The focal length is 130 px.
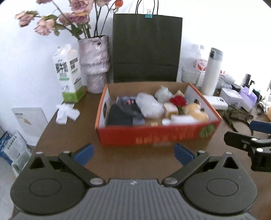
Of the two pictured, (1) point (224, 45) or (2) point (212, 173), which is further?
(1) point (224, 45)

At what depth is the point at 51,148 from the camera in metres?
0.298

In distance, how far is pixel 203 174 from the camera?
59mm

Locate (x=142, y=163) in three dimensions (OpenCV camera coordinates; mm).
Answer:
(20, 116, 279)

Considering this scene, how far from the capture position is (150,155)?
29.5cm

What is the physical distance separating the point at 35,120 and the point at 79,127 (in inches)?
29.60

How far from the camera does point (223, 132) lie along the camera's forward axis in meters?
0.344

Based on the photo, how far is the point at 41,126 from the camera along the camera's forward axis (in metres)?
0.828

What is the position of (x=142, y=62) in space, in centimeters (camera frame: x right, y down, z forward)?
(3.0, -19.0, 44.5)

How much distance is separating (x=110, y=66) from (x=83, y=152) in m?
0.450

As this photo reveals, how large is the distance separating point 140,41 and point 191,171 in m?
0.443

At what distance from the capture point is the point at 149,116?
37.6 cm

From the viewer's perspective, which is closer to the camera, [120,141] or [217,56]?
[120,141]

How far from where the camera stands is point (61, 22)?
315 millimetres

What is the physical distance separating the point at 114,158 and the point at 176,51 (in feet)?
1.359

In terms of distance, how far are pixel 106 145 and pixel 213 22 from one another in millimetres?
685

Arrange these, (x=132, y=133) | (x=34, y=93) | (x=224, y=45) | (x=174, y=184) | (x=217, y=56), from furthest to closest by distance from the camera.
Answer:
(x=34, y=93) > (x=224, y=45) > (x=217, y=56) > (x=132, y=133) > (x=174, y=184)

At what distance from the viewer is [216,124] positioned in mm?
295

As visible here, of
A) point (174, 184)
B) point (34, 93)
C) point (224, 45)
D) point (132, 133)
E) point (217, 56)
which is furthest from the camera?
point (34, 93)

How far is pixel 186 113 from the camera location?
364mm

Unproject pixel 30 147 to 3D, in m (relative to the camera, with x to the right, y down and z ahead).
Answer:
(-1.191, 0.386, 1.042)

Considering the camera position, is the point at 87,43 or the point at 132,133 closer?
the point at 132,133

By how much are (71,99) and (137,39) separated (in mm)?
343
